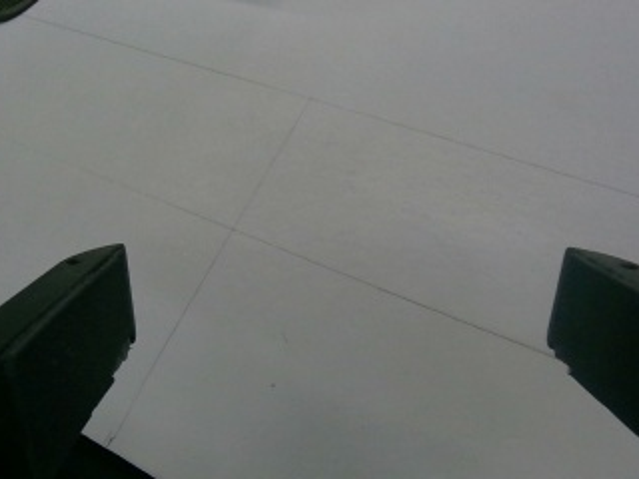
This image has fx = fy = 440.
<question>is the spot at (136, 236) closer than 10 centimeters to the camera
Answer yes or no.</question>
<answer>no</answer>
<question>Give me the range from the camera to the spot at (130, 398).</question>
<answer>18.0 centimeters</answer>
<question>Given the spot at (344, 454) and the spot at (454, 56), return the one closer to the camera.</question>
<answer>the spot at (344, 454)</answer>
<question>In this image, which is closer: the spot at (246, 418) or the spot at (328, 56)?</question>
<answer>the spot at (246, 418)</answer>
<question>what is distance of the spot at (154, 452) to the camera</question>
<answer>17.1 centimeters</answer>
